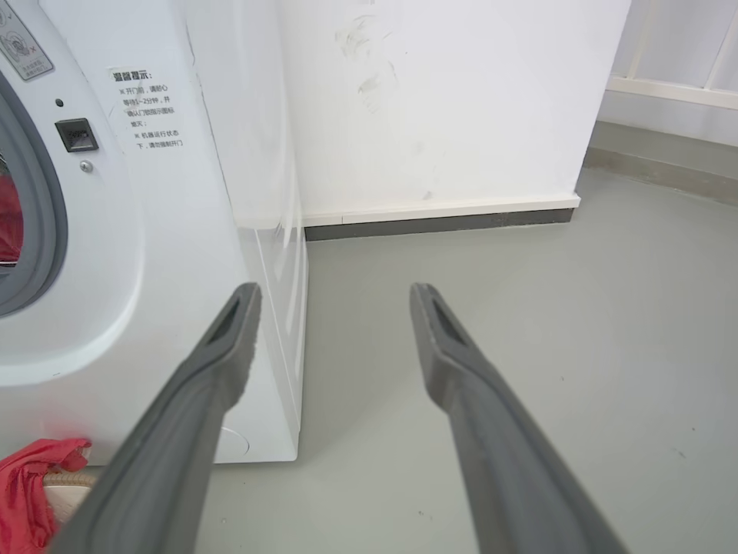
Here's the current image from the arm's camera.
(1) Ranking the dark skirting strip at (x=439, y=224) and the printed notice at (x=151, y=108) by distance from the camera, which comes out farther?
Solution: dark skirting strip
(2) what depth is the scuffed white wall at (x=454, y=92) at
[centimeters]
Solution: 80
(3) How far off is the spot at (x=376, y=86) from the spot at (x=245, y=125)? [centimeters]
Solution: 53
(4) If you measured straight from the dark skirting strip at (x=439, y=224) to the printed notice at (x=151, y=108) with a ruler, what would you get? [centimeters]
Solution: 84
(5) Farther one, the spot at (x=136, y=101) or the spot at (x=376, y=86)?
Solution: spot at (x=376, y=86)
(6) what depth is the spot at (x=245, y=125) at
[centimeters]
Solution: 33
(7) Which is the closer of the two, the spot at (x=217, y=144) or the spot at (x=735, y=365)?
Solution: spot at (x=217, y=144)
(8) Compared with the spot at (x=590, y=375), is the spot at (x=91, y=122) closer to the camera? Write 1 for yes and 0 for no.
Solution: 1
